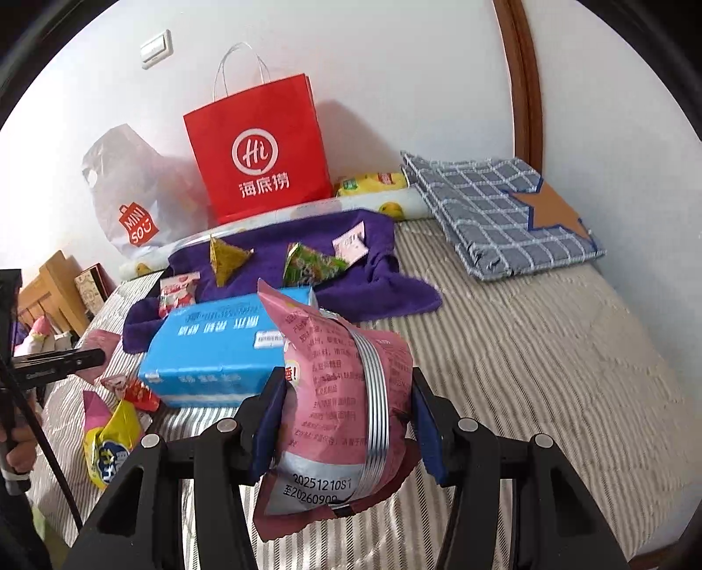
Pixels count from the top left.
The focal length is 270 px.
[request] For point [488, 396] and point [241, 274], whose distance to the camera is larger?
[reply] Of point [488, 396] and point [241, 274], the one farther from the camera is point [241, 274].
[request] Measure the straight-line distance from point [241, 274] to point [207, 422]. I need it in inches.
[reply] A straight line from point [241, 274] to point [207, 422] would be 8.8 in long.
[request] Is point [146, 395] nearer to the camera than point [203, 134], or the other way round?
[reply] Comparing how far point [203, 134] and point [146, 395] are from the camera, the nearer is point [146, 395].
